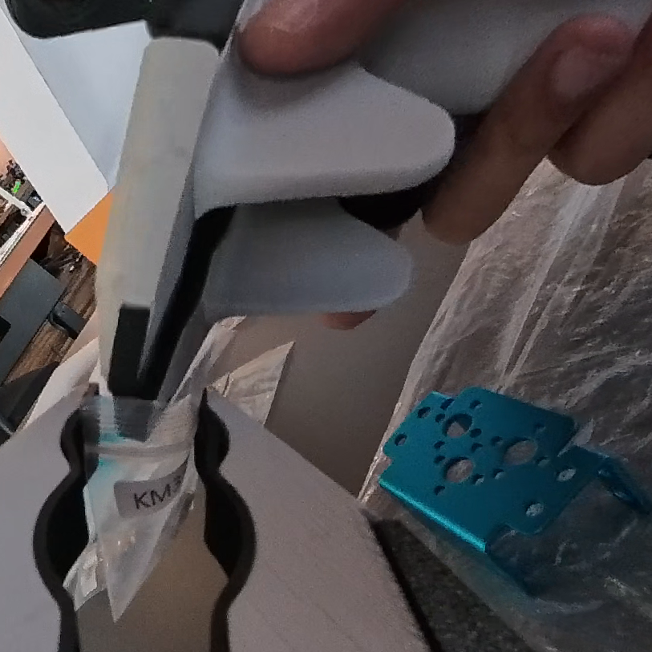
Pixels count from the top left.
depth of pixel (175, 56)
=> approximately 12.5 centimeters
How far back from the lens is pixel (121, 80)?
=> approximately 64.2 centimeters
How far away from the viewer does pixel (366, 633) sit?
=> approximately 7.5 centimeters
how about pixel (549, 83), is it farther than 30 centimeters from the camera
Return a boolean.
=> false
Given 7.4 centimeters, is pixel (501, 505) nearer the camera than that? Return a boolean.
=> false
